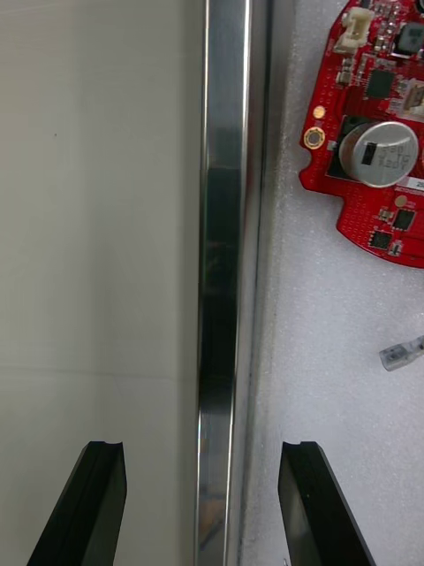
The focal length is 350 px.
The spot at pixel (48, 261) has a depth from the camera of 13.3 cm.
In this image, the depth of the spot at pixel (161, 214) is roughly 12.5 cm.
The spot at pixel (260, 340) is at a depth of 13.0 cm.
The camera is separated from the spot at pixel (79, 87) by 11.2 cm.
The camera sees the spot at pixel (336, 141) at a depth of 10.2 cm.
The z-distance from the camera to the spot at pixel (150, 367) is 14.2 cm.
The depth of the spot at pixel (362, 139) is 8.8 cm.
